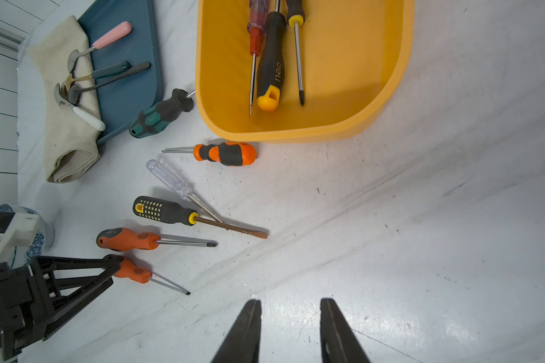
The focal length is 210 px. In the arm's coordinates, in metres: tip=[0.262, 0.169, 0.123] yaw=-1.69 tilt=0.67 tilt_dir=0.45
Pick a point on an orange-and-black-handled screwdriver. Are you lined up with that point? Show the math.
Orange-and-black-handled screwdriver: pixel (232, 153)
Where the gripper would land if it went straight down: (337, 258)
Offset right in the image ≈ -0.101 m
Offset up in the image ≈ 0.095 m
Image right, in the arm's axes = (cos(yaw), sin(yaw)) = (cos(-1.69), sin(-1.69)) = (-0.119, -0.993)
Image up, in the arm's axes = (-sin(yaw), cos(yaw)) = (0.993, -0.119)
Move = offset right × image right + offset up × image up = -0.101 × (-0.119, -0.993) + 0.095 × (0.993, -0.119) = (0.106, 0.089) m
New position = tip + move = (0.262, 0.169) + (0.106, 0.089) = (0.368, 0.258) m
Length of the move = √(0.106² + 0.089²) = 0.138 m
Lined up (within 0.02 m)? 0.138 ≥ 0.02, so no
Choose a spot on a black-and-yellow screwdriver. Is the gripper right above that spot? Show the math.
Black-and-yellow screwdriver: pixel (272, 70)
Where the gripper would land if it went straight down: (337, 258)
Offset right in the image ≈ -0.053 m
Offset up in the image ≈ 0.163 m
Image right, in the arm's axes = (cos(yaw), sin(yaw)) = (cos(-1.69), sin(-1.69)) = (-0.119, -0.993)
Image up, in the arm's axes = (-sin(yaw), cos(yaw)) = (0.993, -0.119)
Move = offset right × image right + offset up × image up = -0.053 × (-0.119, -0.993) + 0.163 × (0.993, -0.119) = (0.168, 0.033) m
New position = tip + move = (0.262, 0.169) + (0.168, 0.033) = (0.430, 0.202) m
Length of the move = √(0.168² + 0.033²) = 0.171 m
Lined up (within 0.02 m)? 0.171 ≥ 0.02, so no
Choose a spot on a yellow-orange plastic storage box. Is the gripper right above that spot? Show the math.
Yellow-orange plastic storage box: pixel (356, 34)
Where the gripper would land if it went straight down: (337, 258)
Offset right in the image ≈ 0.022 m
Offset up in the image ≈ 0.189 m
Image right, in the arm's axes = (cos(yaw), sin(yaw)) = (cos(-1.69), sin(-1.69)) = (-0.119, -0.993)
Image up, in the arm's axes = (-sin(yaw), cos(yaw)) = (0.993, -0.119)
Move = offset right × image right + offset up × image up = 0.022 × (-0.119, -0.993) + 0.189 × (0.993, -0.119) = (0.185, -0.044) m
New position = tip + move = (0.262, 0.169) + (0.185, -0.044) = (0.447, 0.125) m
Length of the move = √(0.185² + (-0.044)²) = 0.190 m
Lined up (within 0.02 m)? 0.190 ≥ 0.02, so no
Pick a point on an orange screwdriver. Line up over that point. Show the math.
Orange screwdriver: pixel (139, 274)
Where the gripper would land if it went straight down: (337, 258)
Offset right in the image ≈ -0.265 m
Offset up in the image ≈ -0.042 m
Image right, in the arm's axes = (cos(yaw), sin(yaw)) = (cos(-1.69), sin(-1.69)) = (-0.119, -0.993)
Image up, in the arm's axes = (-sin(yaw), cos(yaw)) = (0.993, -0.119)
Move = offset right × image right + offset up × image up = -0.265 × (-0.119, -0.993) + (-0.042) × (0.993, -0.119) = (-0.010, 0.268) m
New position = tip + move = (0.262, 0.169) + (-0.010, 0.268) = (0.252, 0.437) m
Length of the move = √((-0.010)² + 0.268²) = 0.268 m
Lined up before moving (within 0.02 m)? 0.268 ≥ 0.02, so no
